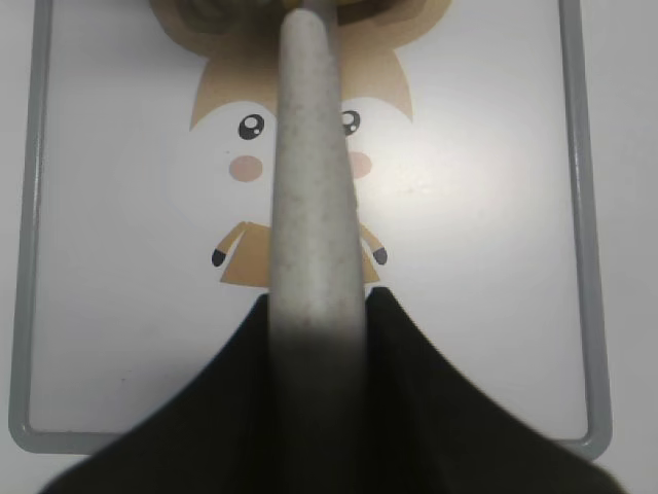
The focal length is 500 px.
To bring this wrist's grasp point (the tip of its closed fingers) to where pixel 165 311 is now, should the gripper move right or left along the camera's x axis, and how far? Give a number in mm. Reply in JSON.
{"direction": "left", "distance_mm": 63}

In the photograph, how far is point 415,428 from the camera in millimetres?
68

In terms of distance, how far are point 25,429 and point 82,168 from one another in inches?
4.08

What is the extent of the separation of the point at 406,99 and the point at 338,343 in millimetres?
134

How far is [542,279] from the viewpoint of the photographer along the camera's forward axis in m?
0.182

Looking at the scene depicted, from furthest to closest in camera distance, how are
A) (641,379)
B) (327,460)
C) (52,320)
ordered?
(52,320) > (641,379) > (327,460)

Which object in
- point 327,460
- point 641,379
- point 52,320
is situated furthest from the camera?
point 52,320

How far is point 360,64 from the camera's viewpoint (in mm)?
199

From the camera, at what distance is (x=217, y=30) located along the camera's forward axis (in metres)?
0.207

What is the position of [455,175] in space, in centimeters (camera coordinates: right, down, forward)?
(4.7, -2.0, 19.0)

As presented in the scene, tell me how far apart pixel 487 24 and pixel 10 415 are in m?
0.238

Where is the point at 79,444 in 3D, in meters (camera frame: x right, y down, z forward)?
(-0.095, 0.082, 0.193)

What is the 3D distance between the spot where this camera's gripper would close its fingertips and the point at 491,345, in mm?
86

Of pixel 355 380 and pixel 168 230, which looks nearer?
pixel 355 380

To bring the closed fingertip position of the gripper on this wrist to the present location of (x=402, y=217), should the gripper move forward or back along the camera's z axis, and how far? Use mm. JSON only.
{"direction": "forward", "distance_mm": 69}

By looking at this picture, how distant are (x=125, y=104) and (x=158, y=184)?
0.037 meters

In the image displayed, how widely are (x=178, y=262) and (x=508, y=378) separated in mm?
130

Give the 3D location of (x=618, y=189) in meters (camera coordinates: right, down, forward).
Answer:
(0.106, -0.014, 0.187)

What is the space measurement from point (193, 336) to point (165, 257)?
0.033m

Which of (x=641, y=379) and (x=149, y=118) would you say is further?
(x=149, y=118)

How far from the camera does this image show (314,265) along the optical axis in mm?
87

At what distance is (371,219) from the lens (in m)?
0.191

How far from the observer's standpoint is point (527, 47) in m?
0.193

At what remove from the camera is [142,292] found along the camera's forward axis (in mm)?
198

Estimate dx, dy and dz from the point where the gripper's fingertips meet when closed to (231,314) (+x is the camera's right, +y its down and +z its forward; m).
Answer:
(-0.036, 0.008, 0.072)

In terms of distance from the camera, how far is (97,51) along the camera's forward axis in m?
0.213
